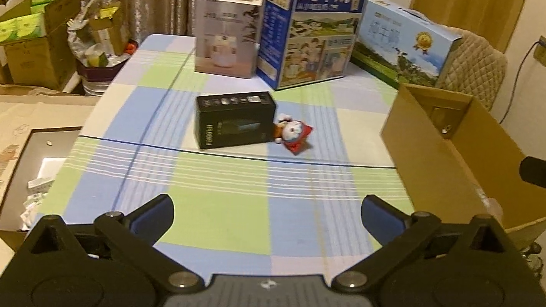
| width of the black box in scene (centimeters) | 9 |
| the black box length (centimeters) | 13 |
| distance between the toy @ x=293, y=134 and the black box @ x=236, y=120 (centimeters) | 10 |
